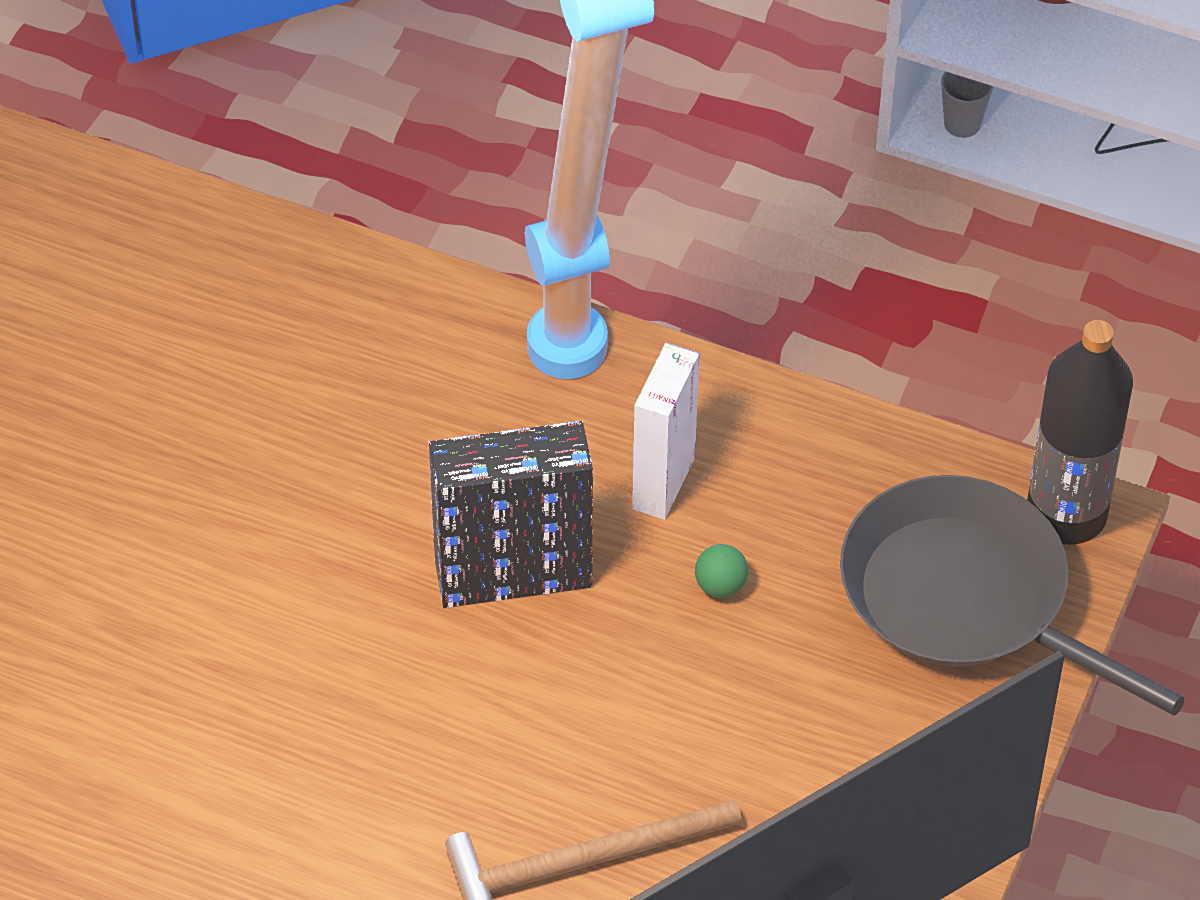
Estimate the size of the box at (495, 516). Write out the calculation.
Physical size ≈ 16.5 cm
Edge pixels: (433, 525), (592, 503)
Apparent size = √((592 − 433)² + (525 − 503)²) = 161 px
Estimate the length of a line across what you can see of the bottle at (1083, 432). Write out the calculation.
Physical size ≈ 8.7 cm
Edge pixels: (1039, 425), (1122, 438)
Apparent size = √((1122 − 1039)² + (438 − 425)²) = 84 px
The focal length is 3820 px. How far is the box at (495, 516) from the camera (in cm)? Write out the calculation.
Distance from the camera = focal length × physical size ÷ apparent size = 3820 × 16.5 ÷ 161 = 391.5 cm
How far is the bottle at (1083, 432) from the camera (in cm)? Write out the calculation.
Distance from the camera = focal length × physical size ÷ apparent size = 3820 × 8.7 ÷ 84 = 395.6 cm
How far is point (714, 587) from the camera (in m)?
4.001
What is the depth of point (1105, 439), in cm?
393.6
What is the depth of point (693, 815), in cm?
384.7
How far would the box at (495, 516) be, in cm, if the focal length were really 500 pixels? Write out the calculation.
Distance from the camera = focal length × physical size ÷ apparent size = 500 × 16.5 ÷ 161 = 51.2 cm
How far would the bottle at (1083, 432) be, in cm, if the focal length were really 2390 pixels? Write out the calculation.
Distance from the camera = focal length × physical size ÷ apparent size = 2390 × 8.7 ÷ 84 = 247.5 cm
